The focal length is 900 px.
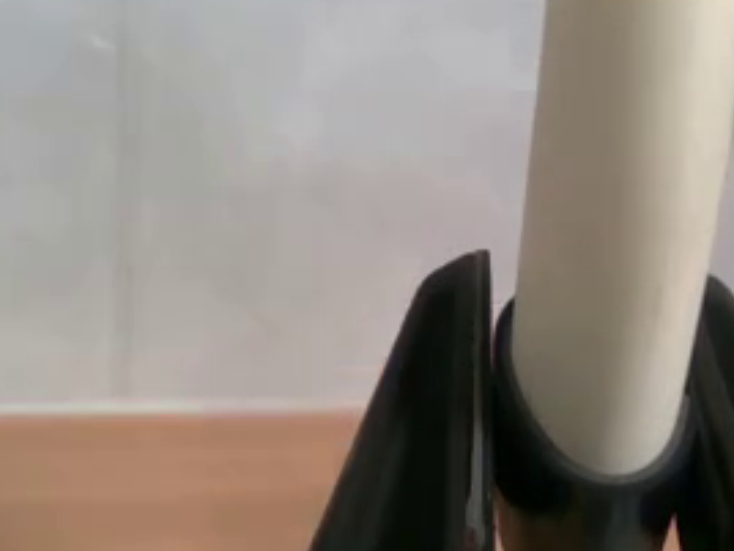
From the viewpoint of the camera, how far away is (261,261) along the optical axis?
712 mm

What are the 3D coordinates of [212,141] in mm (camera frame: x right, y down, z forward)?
(-104, -93, 650)

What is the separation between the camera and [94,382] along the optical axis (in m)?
0.739

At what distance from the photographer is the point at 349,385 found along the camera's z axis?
30.60 inches

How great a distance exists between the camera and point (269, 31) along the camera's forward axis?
0.615m

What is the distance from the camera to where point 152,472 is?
2.216ft

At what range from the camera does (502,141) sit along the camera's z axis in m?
0.689

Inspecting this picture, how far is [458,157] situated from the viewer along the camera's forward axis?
69.1 centimetres

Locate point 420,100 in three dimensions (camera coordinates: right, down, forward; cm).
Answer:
(4.1, -12.8, 66.2)

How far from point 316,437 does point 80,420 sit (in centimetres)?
17.7

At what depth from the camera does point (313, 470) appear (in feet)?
2.316

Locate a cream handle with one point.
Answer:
(634,160)

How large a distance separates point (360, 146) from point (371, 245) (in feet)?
0.288

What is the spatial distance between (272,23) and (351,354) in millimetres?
284

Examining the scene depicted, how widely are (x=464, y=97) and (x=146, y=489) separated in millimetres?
365
